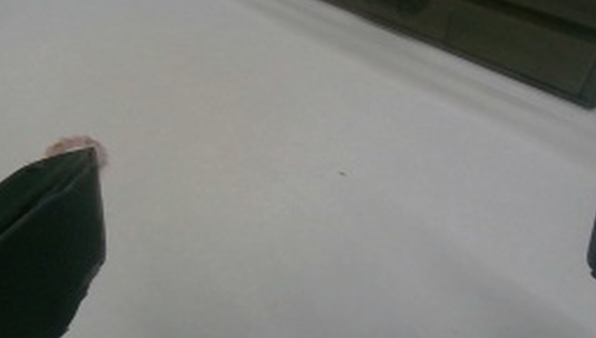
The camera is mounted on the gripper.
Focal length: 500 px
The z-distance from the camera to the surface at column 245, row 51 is 27.3 cm.
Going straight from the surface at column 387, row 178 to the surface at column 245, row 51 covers 11.8 cm.
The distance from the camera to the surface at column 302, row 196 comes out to 19.5 cm.
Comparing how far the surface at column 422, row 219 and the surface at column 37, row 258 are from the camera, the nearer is the surface at column 37, row 258.
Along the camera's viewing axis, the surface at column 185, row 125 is 22.7 cm out.
